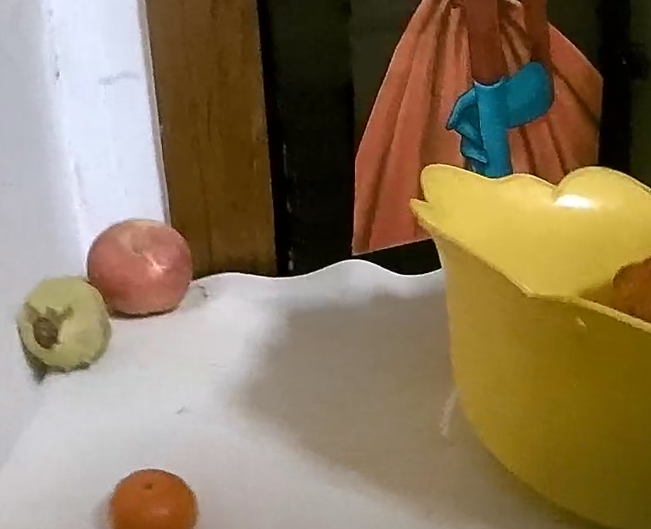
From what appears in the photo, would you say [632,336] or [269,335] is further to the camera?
[269,335]

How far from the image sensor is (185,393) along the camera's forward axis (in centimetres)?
30.4

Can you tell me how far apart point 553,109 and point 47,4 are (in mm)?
791

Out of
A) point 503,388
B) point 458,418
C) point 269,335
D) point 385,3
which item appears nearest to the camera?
point 503,388

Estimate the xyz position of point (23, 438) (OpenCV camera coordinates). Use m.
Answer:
(-0.139, 0.077, 0.261)

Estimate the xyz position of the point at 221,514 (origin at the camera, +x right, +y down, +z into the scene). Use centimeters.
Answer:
(-3.7, 9.1, 21.8)

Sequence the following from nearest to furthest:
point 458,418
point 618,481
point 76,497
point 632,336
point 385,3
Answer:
point 632,336 → point 618,481 → point 76,497 → point 458,418 → point 385,3

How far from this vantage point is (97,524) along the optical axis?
8.20 inches

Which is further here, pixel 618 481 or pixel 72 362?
pixel 72 362

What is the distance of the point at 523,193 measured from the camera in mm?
313

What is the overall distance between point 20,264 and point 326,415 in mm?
184

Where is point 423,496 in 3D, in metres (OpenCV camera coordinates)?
(0.040, 0.086, 0.230)

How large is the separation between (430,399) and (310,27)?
485 mm

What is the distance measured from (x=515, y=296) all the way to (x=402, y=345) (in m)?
0.185

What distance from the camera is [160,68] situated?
416 millimetres

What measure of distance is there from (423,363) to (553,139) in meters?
0.759

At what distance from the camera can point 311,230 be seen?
727 mm

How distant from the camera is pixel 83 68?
0.411 meters

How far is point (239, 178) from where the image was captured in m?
0.452

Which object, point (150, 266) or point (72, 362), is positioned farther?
point (150, 266)

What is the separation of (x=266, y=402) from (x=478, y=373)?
11.8 cm

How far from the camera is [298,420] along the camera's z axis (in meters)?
0.281

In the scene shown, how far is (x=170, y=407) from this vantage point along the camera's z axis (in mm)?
291
